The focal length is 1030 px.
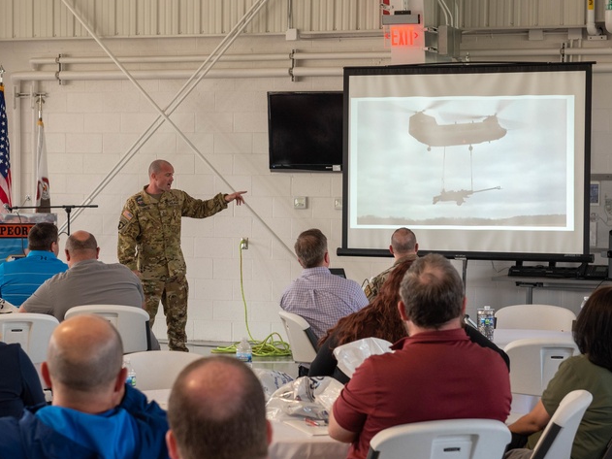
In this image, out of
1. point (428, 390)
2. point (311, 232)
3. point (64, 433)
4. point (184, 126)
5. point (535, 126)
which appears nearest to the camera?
point (64, 433)

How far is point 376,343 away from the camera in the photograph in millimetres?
3589

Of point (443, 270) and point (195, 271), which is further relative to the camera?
point (195, 271)

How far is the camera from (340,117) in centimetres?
885

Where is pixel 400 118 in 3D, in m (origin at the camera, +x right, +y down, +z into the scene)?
(0.74, -0.87, 8.13)

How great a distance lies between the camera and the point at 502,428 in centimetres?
278

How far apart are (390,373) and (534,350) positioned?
1.74 m

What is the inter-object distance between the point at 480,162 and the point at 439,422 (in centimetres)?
545

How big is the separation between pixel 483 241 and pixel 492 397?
523 cm

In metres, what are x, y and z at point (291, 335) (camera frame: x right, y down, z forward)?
(-0.08, 0.56, 5.40)

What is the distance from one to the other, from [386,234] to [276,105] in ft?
5.33

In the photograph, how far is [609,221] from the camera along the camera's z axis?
8.47 m

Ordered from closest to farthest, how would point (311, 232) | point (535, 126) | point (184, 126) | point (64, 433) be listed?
point (64, 433)
point (311, 232)
point (535, 126)
point (184, 126)

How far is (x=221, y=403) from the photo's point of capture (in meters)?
1.60

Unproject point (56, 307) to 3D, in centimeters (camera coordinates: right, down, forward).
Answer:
(-134, 42, 553)

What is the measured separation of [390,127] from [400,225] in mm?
779

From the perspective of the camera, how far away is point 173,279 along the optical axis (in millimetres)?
8154

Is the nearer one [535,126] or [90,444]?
[90,444]

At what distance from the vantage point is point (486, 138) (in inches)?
313

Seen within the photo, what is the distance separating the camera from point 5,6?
380 inches

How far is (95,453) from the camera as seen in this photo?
2199 mm

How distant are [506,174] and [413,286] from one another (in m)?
5.12

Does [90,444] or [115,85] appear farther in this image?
[115,85]
